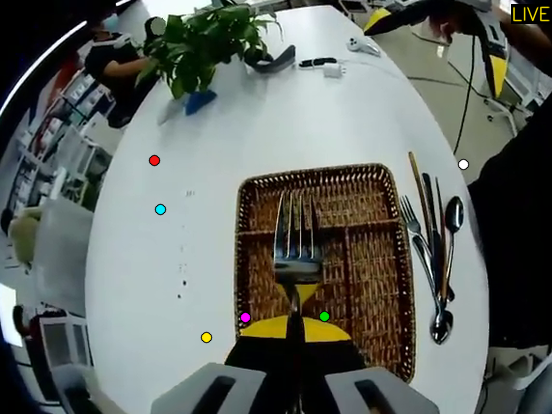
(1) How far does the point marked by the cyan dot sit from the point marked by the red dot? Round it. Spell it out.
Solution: Eight inches
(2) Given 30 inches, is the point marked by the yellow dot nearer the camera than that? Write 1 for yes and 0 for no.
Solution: 1
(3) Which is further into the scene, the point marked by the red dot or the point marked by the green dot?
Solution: The point marked by the red dot
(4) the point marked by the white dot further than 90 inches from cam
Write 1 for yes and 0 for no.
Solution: 0
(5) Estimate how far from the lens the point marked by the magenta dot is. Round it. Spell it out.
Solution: Eleven inches
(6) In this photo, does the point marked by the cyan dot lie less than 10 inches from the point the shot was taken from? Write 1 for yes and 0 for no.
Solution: 0
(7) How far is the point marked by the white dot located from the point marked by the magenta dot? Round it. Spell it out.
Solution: Sixty-two inches
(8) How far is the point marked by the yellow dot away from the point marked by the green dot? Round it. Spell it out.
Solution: Nine inches
